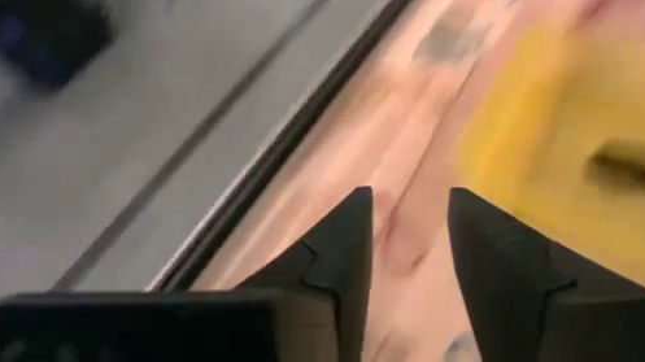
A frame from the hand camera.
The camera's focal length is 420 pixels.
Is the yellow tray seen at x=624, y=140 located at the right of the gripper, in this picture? Yes
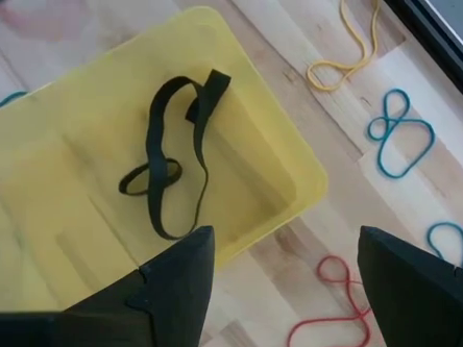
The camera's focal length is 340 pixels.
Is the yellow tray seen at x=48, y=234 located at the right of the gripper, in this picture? No
